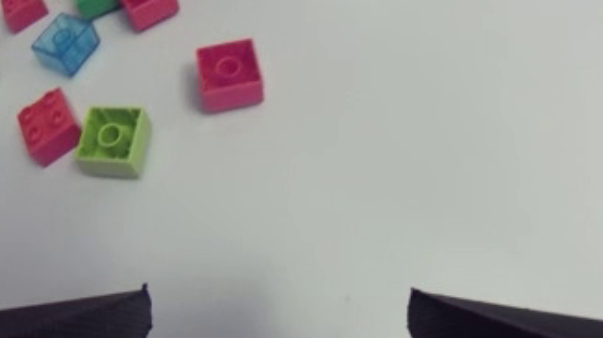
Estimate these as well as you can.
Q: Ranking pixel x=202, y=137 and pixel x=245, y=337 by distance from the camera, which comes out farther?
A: Pixel x=202, y=137 is farther.
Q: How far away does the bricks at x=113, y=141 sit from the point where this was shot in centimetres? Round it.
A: Somewhere near 21 centimetres.
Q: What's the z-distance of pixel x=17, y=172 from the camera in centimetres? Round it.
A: Somewhere near 21 centimetres.
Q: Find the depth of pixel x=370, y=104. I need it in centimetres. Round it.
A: 24 centimetres or so.
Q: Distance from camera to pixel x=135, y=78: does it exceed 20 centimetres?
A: Yes
